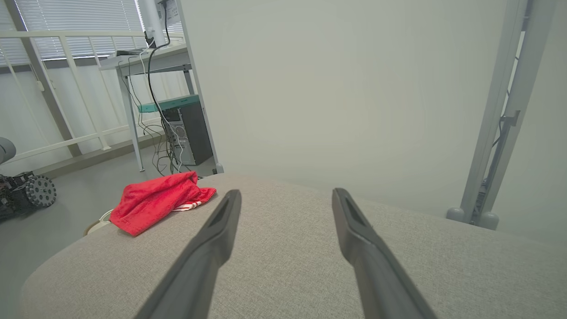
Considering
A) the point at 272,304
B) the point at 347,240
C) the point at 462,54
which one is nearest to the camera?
the point at 347,240

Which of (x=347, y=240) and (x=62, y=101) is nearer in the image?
(x=347, y=240)

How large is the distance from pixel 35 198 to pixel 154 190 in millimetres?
1453

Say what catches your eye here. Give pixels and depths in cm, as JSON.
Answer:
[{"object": "garment", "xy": [158, 199], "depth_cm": 45.7}]

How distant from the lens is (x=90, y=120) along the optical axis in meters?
1.961

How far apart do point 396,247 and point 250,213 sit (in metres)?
0.253

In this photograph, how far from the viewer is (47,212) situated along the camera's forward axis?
48.73 inches

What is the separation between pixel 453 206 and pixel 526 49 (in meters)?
0.385

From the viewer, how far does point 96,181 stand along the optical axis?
1.741 m

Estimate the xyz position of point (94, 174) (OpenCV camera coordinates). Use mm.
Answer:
(-1593, 124, 1856)

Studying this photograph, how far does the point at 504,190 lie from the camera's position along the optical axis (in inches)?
20.76

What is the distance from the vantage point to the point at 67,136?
186.1 cm

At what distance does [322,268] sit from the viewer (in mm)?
283

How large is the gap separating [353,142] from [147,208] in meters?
0.567

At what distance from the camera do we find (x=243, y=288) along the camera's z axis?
27.0 centimetres

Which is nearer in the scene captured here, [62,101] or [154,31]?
[154,31]

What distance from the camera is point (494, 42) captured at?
456 mm

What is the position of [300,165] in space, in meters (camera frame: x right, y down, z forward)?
(0.063, 0.024, 0.834)
